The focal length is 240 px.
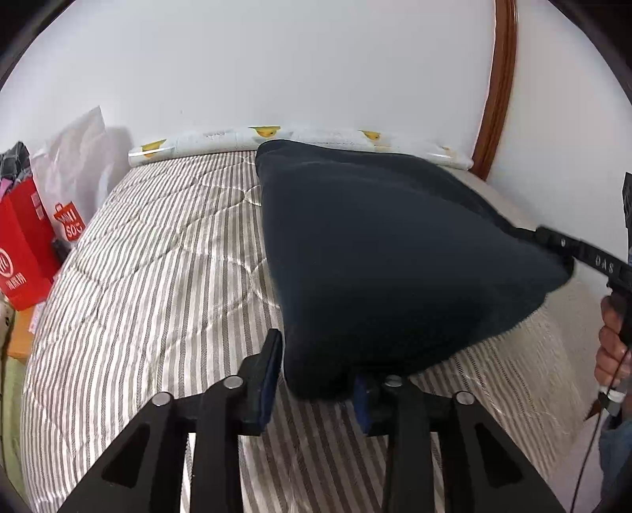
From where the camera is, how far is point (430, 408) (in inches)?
2.68

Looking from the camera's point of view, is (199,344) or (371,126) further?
(371,126)

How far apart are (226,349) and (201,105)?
0.477 metres

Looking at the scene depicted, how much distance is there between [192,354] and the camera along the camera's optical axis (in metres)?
0.137

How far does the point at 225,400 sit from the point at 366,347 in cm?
6.6

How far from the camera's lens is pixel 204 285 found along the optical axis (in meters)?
0.181

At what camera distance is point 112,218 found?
23.8cm

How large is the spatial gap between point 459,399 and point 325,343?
0.062m

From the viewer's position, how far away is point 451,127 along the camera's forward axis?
50.2 cm

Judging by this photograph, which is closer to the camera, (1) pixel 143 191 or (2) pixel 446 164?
(1) pixel 143 191

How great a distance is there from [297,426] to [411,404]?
0.245 ft

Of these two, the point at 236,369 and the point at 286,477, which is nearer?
the point at 286,477

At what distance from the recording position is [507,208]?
0.424 m

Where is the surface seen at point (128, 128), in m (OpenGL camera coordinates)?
(-0.394, 0.308, -0.338)

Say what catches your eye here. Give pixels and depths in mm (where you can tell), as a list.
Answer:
- rolled duck-print mat [277,133]: 421 mm
- black folded sweater [379,253]
- striped mattress [158,276]: 180 mm

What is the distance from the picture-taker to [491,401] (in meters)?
0.122

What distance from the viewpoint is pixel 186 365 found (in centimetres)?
13.1

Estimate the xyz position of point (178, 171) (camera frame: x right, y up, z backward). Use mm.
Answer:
(-228, 172, -343)
